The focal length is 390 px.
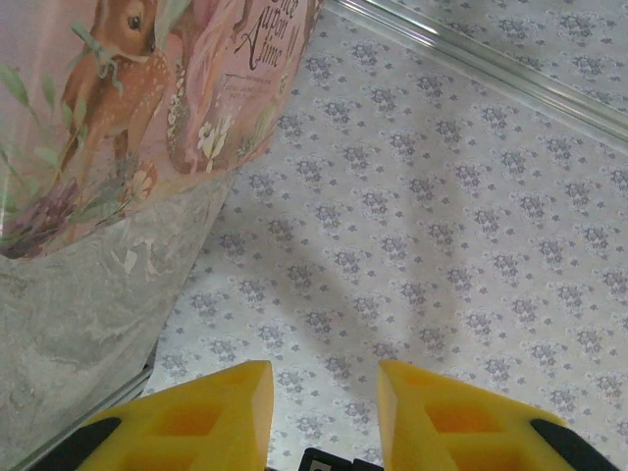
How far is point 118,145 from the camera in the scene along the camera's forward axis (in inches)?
4.58

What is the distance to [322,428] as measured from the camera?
2.216ft

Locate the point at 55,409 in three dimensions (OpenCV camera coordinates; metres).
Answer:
(-0.253, 0.166, 0.365)

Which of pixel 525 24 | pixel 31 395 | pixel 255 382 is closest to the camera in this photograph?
pixel 255 382

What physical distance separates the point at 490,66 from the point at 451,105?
0.091 m

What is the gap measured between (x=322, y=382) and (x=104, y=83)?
65.3 cm

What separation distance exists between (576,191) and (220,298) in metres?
0.669

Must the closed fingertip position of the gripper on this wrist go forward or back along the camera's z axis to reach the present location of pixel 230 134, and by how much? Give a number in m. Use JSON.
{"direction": "forward", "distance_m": 0.121}

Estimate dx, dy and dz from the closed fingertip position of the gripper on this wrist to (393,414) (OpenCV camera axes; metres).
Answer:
(0.013, -0.001, -0.020)

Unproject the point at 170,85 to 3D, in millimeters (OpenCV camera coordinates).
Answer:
(-51, -51, 130)

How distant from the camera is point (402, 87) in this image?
690mm

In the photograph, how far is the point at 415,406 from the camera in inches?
2.63

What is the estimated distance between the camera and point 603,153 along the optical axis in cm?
69.6

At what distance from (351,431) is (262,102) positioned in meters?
0.617

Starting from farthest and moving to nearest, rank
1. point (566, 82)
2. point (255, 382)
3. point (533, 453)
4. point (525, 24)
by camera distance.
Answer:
point (566, 82), point (525, 24), point (255, 382), point (533, 453)

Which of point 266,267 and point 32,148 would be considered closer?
point 32,148

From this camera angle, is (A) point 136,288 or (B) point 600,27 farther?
(B) point 600,27

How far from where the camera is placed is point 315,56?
0.687m

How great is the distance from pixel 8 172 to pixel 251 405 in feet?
0.240

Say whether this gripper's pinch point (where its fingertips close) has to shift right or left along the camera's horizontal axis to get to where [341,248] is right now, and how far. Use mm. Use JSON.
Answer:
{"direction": "right", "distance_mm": 40}

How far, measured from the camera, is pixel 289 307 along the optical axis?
677 mm

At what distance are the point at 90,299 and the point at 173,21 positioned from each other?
29.5 cm

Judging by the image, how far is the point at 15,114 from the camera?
7.9 cm

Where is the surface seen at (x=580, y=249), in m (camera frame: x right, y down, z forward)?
(0.476, 0.025, 0.693)

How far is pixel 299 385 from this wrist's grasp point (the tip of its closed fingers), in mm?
626

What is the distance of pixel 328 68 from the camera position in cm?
68.8

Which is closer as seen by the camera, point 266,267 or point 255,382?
point 255,382
